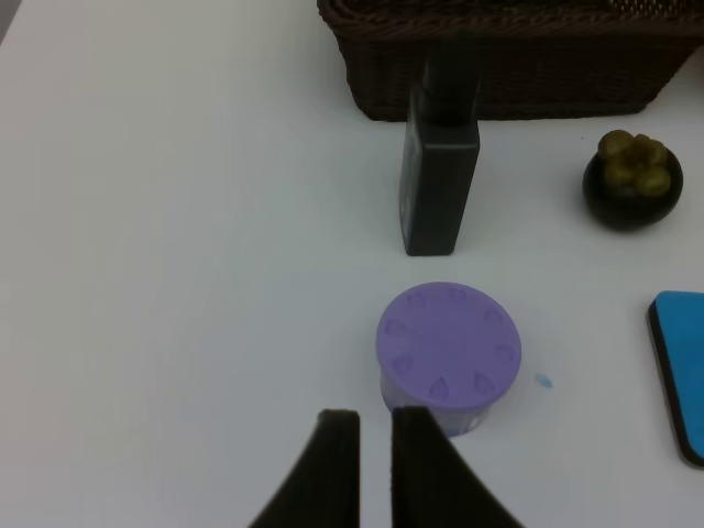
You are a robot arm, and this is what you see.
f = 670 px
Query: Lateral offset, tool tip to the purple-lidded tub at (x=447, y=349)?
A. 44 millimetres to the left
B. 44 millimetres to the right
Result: B. 44 millimetres to the right
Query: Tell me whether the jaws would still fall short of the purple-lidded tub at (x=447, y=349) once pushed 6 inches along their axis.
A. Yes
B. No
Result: A. Yes
